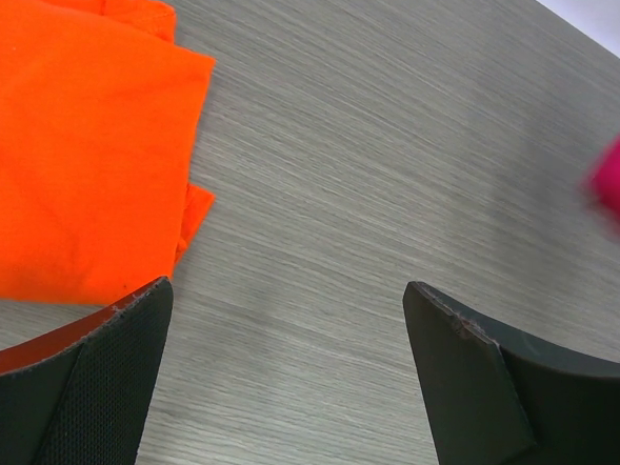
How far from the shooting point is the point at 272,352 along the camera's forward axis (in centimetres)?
26.3

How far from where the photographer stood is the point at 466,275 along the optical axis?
34.5 centimetres

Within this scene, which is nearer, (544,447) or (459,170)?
(544,447)

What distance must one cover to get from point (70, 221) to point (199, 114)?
0.353 feet

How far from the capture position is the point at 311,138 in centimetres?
32.2

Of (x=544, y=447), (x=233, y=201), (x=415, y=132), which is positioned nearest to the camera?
(x=544, y=447)

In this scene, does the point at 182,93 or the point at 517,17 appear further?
the point at 517,17

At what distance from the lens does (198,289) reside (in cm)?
25.6

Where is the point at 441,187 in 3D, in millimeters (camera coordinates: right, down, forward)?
(114, -39, 361)

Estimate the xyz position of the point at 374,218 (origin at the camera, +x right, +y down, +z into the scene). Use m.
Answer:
(0.050, -0.011, 0.324)

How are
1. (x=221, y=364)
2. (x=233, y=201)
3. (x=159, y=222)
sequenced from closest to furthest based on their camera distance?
(x=159, y=222), (x=221, y=364), (x=233, y=201)

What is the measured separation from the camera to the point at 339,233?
12.12 inches

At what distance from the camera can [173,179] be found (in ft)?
0.81

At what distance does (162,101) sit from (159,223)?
8.3cm

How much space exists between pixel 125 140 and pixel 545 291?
36.6cm

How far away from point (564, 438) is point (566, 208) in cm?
42.2

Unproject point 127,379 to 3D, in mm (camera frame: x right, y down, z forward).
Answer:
(-48, 39, 107)

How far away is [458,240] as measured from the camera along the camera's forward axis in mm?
351

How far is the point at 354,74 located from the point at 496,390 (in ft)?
1.05

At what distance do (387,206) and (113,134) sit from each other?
0.669 ft

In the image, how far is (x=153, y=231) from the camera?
0.730 ft

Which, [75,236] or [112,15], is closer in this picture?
[75,236]

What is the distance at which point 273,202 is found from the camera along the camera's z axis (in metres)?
0.29
